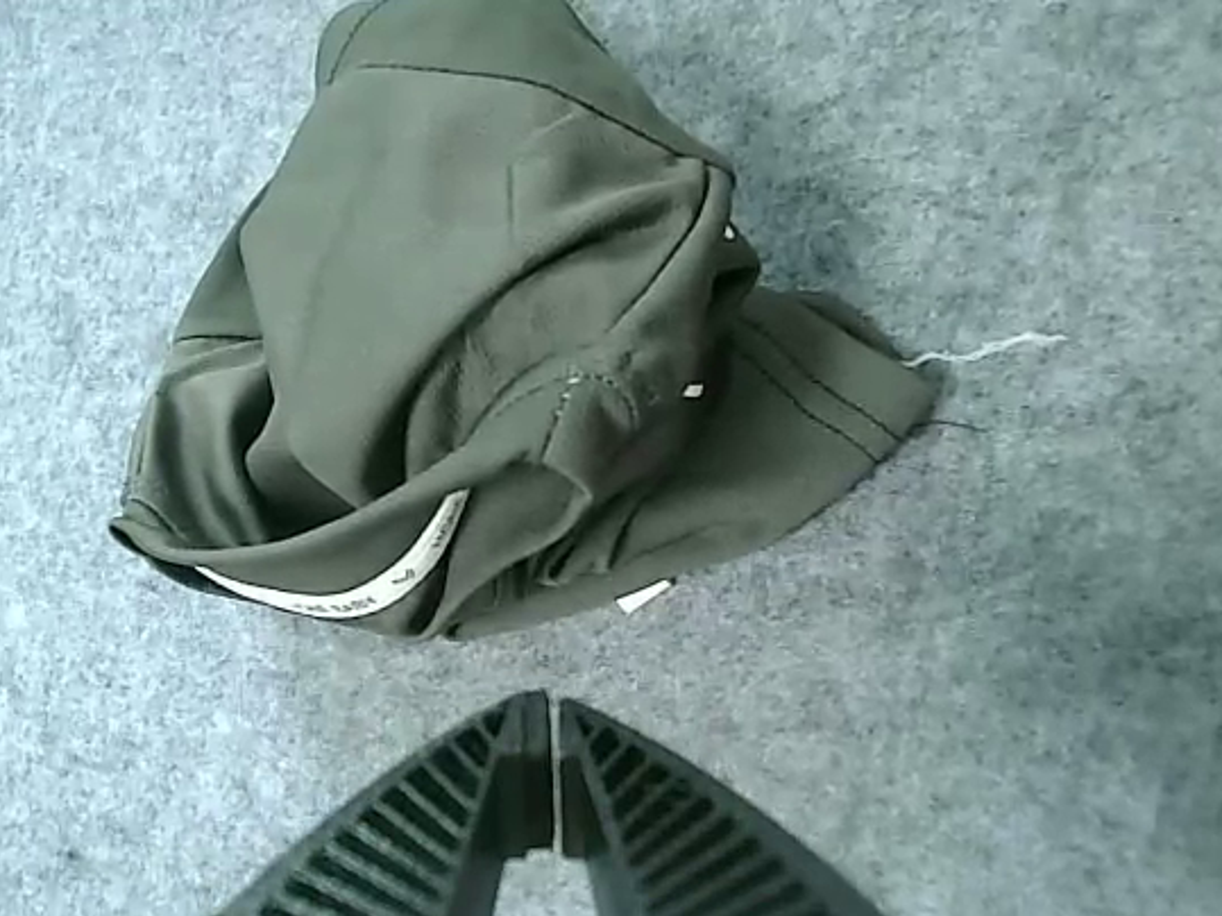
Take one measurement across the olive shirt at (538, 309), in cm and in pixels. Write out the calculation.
Actual span ≈ 13.3 cm
Opposite edges: (248, 600), (703, 145)
Apparent span = √((703 − 248)² + (600 − 145)²) = 643 px
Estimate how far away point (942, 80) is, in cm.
23.2
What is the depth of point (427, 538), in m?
0.198
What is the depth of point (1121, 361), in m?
0.208
